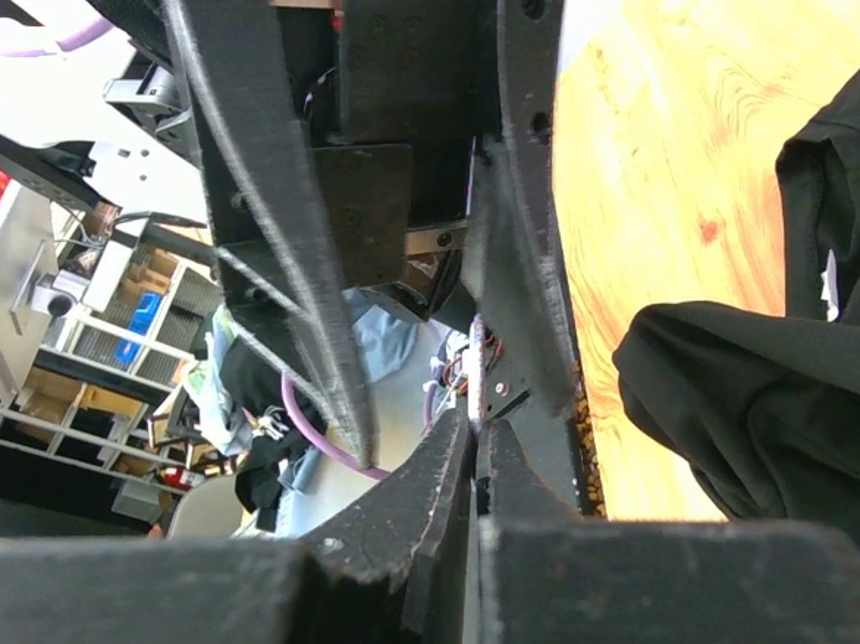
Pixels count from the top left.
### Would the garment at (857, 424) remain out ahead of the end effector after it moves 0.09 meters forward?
No

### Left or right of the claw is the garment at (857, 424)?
Right

